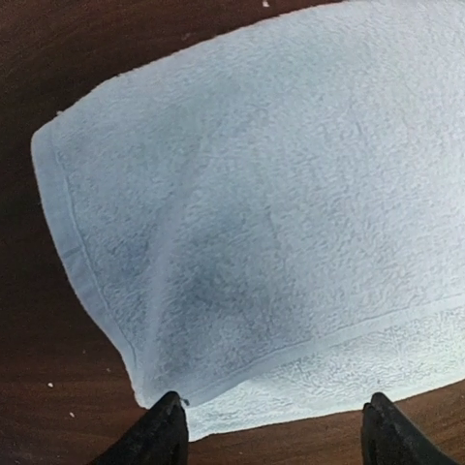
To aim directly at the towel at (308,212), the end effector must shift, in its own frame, up.
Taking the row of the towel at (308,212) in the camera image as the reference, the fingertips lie below it.
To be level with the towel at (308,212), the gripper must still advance 60 mm.
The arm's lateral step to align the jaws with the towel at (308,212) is 13 mm to the right.
